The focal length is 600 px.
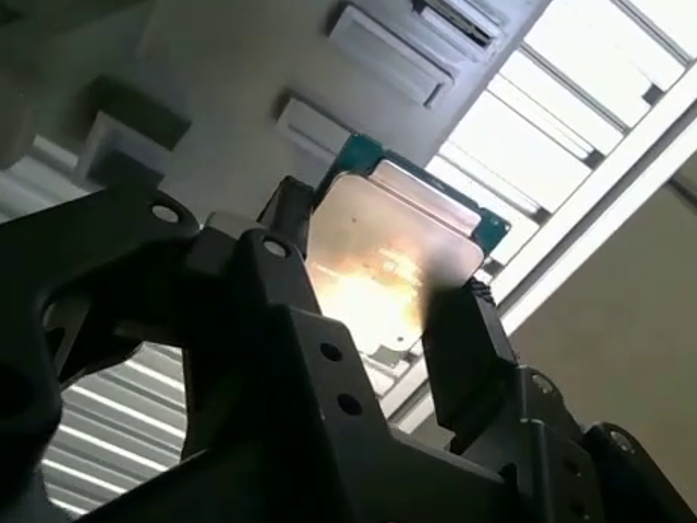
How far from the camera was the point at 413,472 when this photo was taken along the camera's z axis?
0.074m

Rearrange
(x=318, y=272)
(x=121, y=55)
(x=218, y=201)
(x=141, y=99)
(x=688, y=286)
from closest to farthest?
(x=318, y=272) < (x=121, y=55) < (x=141, y=99) < (x=218, y=201) < (x=688, y=286)

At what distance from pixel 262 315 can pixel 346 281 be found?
56mm

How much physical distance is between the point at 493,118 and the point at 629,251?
1.150m

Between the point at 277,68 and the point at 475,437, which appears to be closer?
the point at 475,437

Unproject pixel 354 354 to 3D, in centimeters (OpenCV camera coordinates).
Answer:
(0.1, 1.4, 8.8)

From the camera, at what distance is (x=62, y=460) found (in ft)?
1.386

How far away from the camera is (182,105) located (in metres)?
0.287

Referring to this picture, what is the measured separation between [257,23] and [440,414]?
205 mm

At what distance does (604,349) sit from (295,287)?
4.932 feet

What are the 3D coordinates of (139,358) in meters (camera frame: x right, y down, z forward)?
(-0.131, 0.061, 0.376)

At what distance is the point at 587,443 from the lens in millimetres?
110

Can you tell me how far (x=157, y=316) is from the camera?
10.2 centimetres

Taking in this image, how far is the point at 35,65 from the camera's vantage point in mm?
154

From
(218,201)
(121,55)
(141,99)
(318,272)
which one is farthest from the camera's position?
(218,201)

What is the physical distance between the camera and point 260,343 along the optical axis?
0.289ft

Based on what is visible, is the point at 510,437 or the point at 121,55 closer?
the point at 510,437

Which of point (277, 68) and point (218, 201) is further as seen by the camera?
point (218, 201)

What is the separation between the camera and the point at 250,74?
28.0 centimetres

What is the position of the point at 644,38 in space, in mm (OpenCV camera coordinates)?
(139, -105, 278)

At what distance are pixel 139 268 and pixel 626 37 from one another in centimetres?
26.6

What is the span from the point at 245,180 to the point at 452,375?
0.651 ft

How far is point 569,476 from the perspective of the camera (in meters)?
0.087
